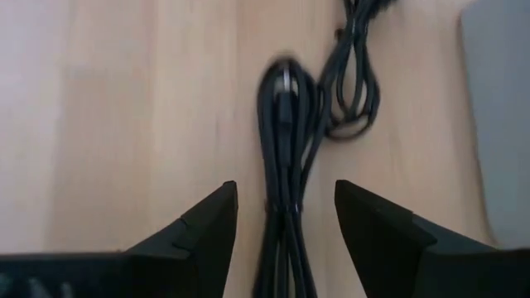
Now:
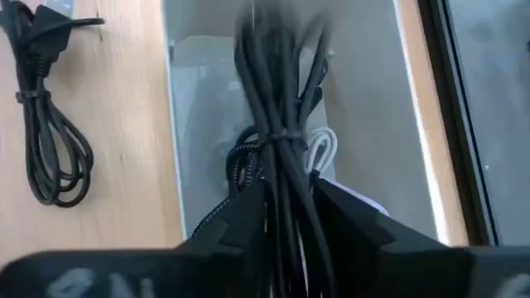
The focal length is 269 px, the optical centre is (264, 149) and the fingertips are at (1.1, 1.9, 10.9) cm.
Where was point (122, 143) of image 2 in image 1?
[414, 92]
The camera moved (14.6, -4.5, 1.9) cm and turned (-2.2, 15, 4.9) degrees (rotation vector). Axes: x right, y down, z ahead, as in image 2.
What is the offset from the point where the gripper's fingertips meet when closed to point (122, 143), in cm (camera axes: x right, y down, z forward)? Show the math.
In image 1: (414, 92)
Lens distortion: small
Without the rotation = (414, 92) rotated by (2.2, -15, -4.9) degrees = (328, 79)
Parallax in x = 328 - 122 = 206 px
Pixels from centre = 328 - 264 = 64 px
Depth = (focal length * move right - pixels from centre * move ahead) / parallax = (269 * 14.6 - 64 * 1.9) / 206 = (3927.4 - 121.6) / 206 = 3805.8 / 206 = 18.5 cm
Right of the camera = (x - centre x) * depth / focal length = (122 - 264) * 18.5 / 269 = -9.8 cm
Down from the camera = (y - centre y) * depth / focal length = (143 - 149) * 18.5 / 269 = -0.4 cm
From the fingertips = (right, down, depth) - fingertips = (-9.8, -0.4, 18.5) - (1.1, 1.9, 10.9) = (-10.9, -2.3, 7.6) cm
Between the fingers? no
